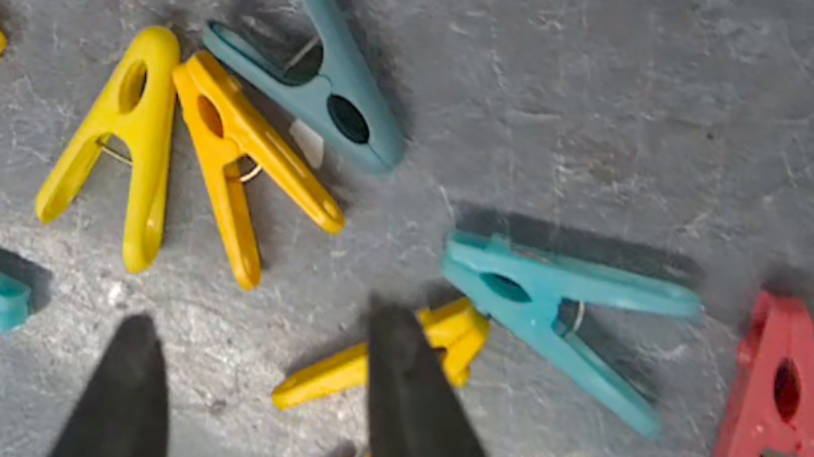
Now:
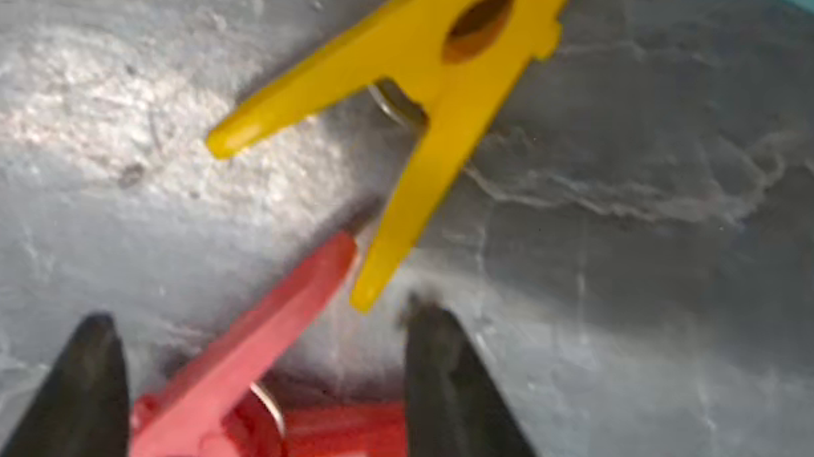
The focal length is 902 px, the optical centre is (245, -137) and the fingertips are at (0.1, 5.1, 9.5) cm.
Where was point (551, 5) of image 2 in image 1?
[465, 360]
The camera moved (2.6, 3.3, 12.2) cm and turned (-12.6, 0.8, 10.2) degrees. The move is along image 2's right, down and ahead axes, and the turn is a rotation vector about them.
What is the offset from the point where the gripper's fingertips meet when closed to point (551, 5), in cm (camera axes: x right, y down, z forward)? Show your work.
Same point in image 1: (465, 360)
Lens distortion: small, but non-square pixels can throw off triangulation
Depth ≈ 10.6 cm
Right of the camera = (x - centre x) · depth / focal length = (551 - 245) · 10.6 / 902 = 3.6 cm
Down from the camera = (y - centre y) · depth / focal length = (5 - (-137)) · 10.6 / 902 = 1.7 cm
Offset = (right, down, depth) - fingertips = (3.6, 1.7, 10.6) - (0.1, 5.1, 9.5) = (3.5, -3.4, 1.1) cm
Would the fingertips close on that exact spot? no
